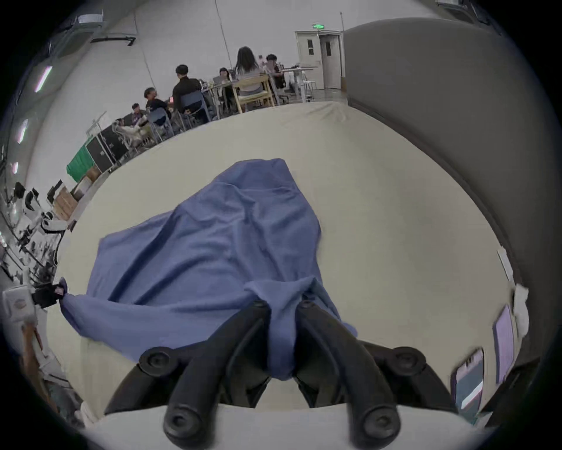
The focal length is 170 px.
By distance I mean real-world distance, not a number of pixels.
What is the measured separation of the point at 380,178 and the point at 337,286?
276mm

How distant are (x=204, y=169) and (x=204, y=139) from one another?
335 mm

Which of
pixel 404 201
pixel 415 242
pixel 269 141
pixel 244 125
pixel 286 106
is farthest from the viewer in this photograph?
pixel 286 106

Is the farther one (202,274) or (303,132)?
(303,132)

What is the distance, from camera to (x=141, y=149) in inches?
109.94

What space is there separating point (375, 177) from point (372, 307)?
0.944ft

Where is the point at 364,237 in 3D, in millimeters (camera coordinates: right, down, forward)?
(138, 20, 253)

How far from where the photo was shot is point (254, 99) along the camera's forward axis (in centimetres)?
206.9

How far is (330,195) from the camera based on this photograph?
12.70 inches

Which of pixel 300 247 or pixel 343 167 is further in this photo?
pixel 343 167

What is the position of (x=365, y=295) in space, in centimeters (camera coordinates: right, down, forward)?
(11.6, 9.6, 19.8)

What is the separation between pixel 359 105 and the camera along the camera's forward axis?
0.71m

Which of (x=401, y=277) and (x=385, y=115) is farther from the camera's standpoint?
(x=385, y=115)

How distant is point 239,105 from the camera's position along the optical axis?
209.5 centimetres

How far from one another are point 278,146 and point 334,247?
375mm

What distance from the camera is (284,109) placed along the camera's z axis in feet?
2.66

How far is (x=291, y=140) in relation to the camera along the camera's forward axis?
0.51 m

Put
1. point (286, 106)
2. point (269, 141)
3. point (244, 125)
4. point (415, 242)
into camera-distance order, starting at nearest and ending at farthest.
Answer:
1. point (415, 242)
2. point (269, 141)
3. point (244, 125)
4. point (286, 106)

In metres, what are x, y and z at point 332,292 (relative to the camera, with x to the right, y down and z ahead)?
(0.071, 0.092, 0.210)

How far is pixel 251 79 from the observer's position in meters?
1.72

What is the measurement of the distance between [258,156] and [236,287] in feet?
1.32

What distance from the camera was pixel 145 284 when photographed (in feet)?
0.74

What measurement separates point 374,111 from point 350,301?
867mm
